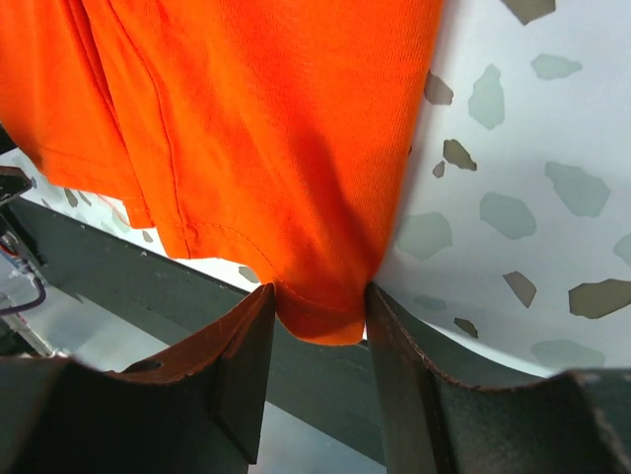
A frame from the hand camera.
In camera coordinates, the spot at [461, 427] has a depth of 5.3 centimeters.
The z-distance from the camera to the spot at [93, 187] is 19.8 centimeters.
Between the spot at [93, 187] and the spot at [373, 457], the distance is 22.5 centimeters.
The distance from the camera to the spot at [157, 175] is 15.1 centimeters.
